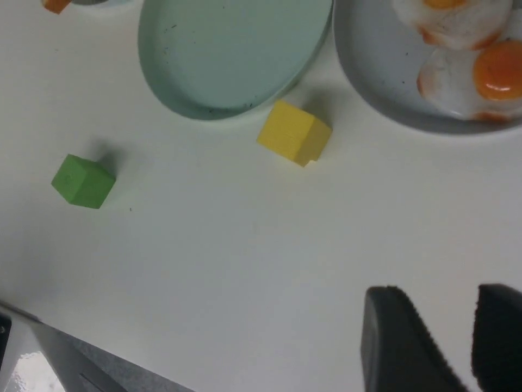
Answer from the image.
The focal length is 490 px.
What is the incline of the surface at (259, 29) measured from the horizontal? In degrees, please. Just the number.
0
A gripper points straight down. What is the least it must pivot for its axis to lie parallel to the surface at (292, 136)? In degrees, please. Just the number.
89
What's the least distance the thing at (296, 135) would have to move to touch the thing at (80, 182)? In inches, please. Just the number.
6.6
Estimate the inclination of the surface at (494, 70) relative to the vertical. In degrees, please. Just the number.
85
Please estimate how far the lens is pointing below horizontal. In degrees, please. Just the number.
61
